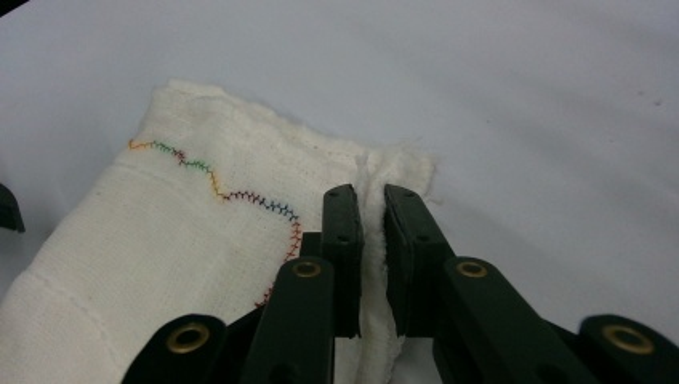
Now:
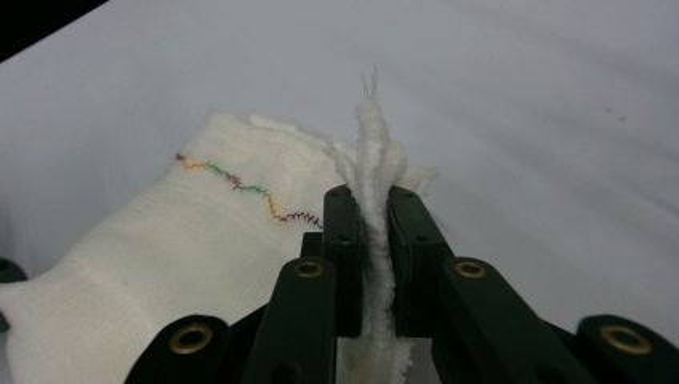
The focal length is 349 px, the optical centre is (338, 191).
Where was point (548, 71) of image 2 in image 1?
[564, 49]
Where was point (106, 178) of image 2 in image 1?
[76, 167]
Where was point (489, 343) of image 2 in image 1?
on the gripper
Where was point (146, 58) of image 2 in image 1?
[122, 35]
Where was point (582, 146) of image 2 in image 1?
[603, 134]
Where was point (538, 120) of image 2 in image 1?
[554, 105]
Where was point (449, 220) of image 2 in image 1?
[454, 216]
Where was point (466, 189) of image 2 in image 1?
[474, 182]
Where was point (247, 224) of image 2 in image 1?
[229, 220]
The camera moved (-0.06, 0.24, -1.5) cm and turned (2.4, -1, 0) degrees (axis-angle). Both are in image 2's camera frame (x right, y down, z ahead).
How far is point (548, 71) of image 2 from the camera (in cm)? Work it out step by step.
Match in image 1: (564, 49)
Lens distortion: small
Corrected for the turn = (564, 49) rotated by (-2.4, 1, 0) degrees = (569, 64)
Disparity in x = 569 - 548 = 21 px
Pixels from centre = 569 - 338 = 231 px
Depth = (focal length × move right - pixels from centre × move ahead) / disparity = (349 × (-0.06) - 231 × (-1.5)) / 21 = (-20.94 - (-346.5)) / 21 = 325.56 / 21 = 15.5 cm
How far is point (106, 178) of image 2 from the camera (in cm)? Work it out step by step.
Match in image 1: (76, 167)
Lens distortion: small
Corrected for the turn = (76, 167) rotated by (-2.4, 1, 0) degrees = (86, 182)
Disparity in x = 86 - 106 = -20 px
Pixels from centre = 86 - 338 = -252 px
Depth = (focal length × move right - pixels from centre × move ahead) / disparity = (349 × (-0.06) - (-252) × (-1.5)) / (-20) = (-20.94 - 378) / (-20) = -398.94 / (-20) = 19.9 cm
